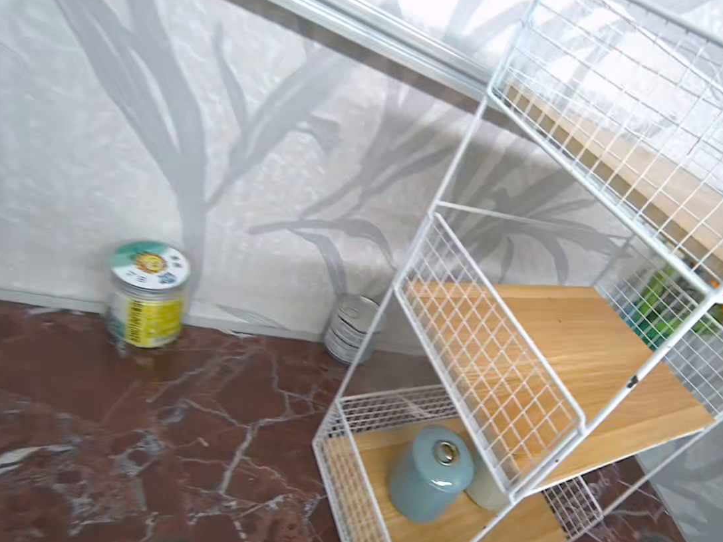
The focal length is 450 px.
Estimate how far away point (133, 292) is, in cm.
47.1
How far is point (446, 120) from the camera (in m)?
0.527
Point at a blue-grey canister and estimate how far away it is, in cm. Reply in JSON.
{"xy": [433, 471], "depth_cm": 46.3}
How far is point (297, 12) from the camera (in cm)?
39.1
